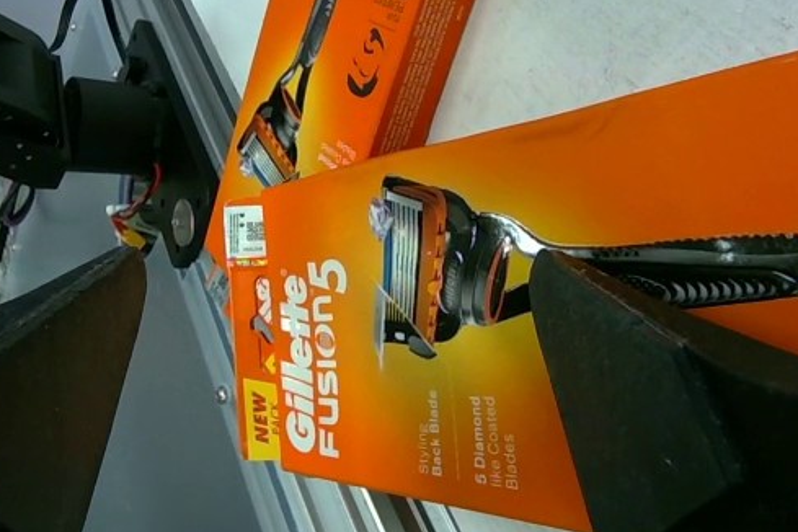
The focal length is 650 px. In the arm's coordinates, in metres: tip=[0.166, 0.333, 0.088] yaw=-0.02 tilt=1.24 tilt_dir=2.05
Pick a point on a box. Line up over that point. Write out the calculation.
Box: at (371, 0)
Where the gripper would land: (464, 251)
Gap right in the image: about -0.055 m
Gap up in the image: about 0.091 m
Image right, in the arm's axes = (cos(yaw), sin(yaw)) = (cos(-0.02), sin(-0.02)) = (1.000, -0.020)
Image up, in the arm's axes = (-sin(yaw), cos(yaw)) = (0.020, 1.000)
Move = gap right * image right + gap up * image up = -0.055 * (1.000, -0.020) + 0.091 * (0.020, 1.000) = (-0.053, 0.092) m
Target = tip + move = (0.166, 0.333) + (-0.053, 0.092) = (0.113, 0.425) m
Distance to move = sqrt((-0.053)^2 + 0.092^2) = 0.106 m
Lined up to begin with (within 0.02 m)? 0.106 >= 0.02, so no
